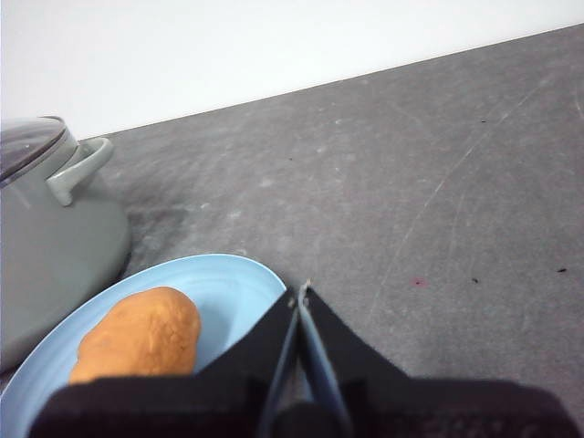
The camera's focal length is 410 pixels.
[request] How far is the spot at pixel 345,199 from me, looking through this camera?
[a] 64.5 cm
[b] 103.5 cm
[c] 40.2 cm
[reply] c
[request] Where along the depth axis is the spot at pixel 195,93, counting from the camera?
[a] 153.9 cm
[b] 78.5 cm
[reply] b
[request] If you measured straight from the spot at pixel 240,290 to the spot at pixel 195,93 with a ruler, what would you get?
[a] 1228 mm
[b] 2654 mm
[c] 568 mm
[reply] c
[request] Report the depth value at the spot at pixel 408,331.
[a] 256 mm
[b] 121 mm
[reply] a
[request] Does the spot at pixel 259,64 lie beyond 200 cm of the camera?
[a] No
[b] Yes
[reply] a
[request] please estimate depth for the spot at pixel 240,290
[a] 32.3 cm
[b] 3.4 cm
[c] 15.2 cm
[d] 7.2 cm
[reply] a
